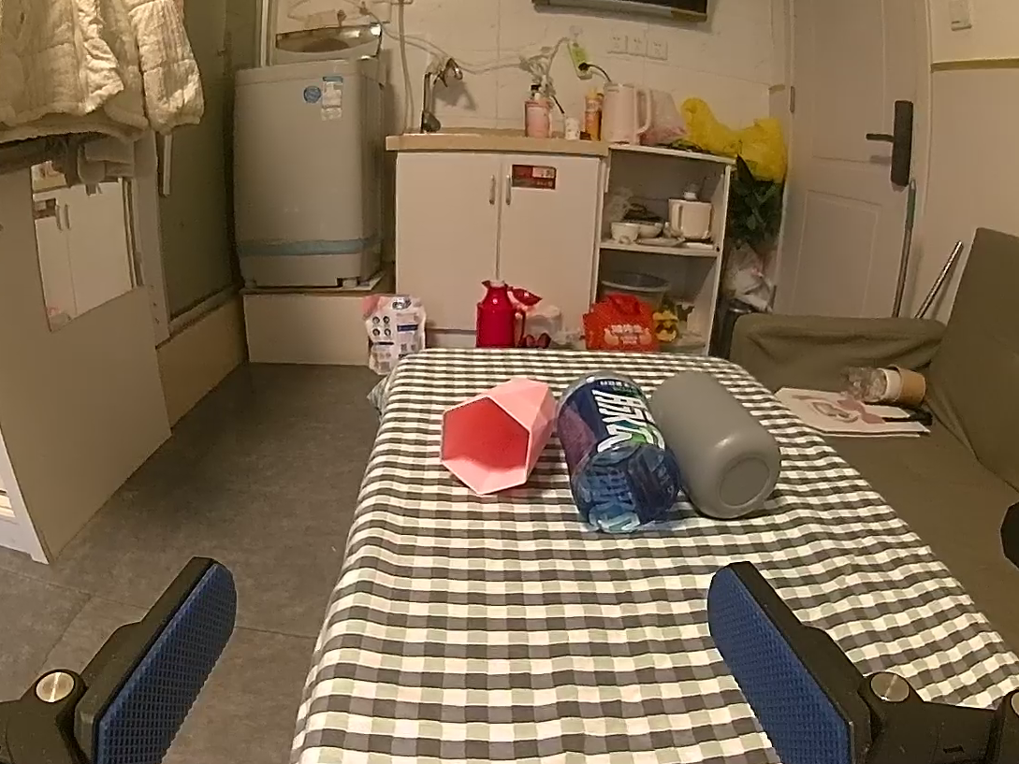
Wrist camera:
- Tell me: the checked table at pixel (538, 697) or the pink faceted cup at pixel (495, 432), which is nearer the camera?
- the checked table
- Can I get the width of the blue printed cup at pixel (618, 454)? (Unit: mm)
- 62 millimeters
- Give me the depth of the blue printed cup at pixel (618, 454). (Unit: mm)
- 323 millimeters
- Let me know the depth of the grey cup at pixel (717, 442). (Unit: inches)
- 13.4 inches
